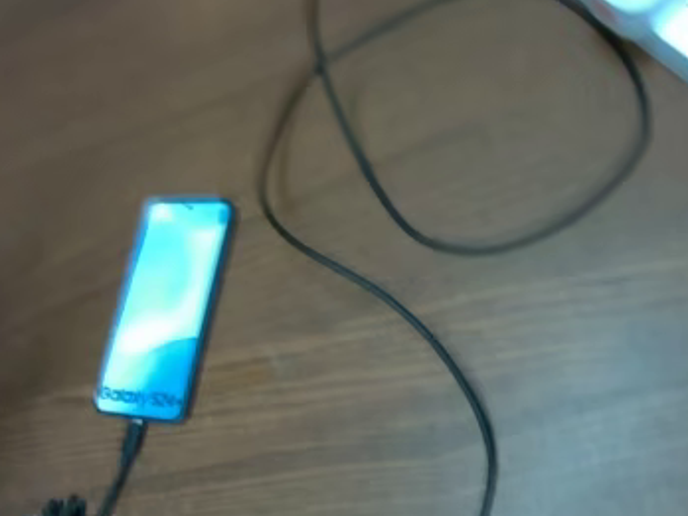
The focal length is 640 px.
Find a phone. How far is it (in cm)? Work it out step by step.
Position in the image: (149, 368)
Edge pixels: (137, 418), (193, 196)
Apparent size = √((193 − 137)² + (418 − 196)²) = 229 px
True size ≈ 16.2 cm
Distance from the camera = focal length × true size ÷ apparent size = 640 × 16.2 ÷ 229 = 45.3 cm
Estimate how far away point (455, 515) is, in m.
0.350
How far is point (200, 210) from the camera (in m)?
0.458
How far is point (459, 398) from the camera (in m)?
0.369
